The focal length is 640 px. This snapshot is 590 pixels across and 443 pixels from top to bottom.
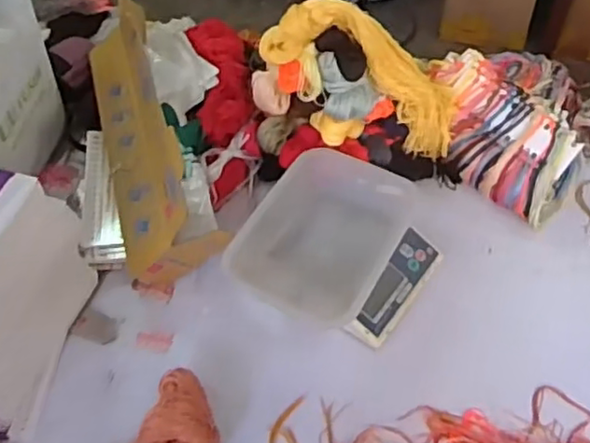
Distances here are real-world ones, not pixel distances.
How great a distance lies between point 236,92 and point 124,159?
226 millimetres

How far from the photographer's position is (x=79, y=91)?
1.239 m

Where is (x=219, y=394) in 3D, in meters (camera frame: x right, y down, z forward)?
(-0.100, 0.234, 0.894)

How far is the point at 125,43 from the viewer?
1111 millimetres

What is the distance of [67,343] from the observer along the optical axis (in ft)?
3.171

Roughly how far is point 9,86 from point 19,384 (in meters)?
0.431

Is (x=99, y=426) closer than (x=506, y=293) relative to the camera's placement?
Yes

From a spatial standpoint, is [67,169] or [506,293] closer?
[506,293]

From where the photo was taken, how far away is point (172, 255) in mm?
955

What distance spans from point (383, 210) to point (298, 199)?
0.129 meters

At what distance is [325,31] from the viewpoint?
3.204ft

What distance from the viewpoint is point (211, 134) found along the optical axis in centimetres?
108.4

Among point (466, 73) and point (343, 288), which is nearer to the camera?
point (343, 288)

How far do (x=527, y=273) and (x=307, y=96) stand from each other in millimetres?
461

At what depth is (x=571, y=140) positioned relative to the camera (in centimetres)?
103.5

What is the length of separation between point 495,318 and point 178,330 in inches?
19.11

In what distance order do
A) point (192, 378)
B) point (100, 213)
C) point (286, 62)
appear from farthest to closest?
1. point (100, 213)
2. point (286, 62)
3. point (192, 378)

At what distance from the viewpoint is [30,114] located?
1.056 metres

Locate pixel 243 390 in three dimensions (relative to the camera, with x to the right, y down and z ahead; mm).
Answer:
(-69, 231, 897)

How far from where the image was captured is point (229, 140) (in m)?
1.120

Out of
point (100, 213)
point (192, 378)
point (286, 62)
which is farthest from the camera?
point (100, 213)

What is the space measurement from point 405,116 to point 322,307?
33.9cm

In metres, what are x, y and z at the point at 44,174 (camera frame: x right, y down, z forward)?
(-0.428, -0.082, 1.150)
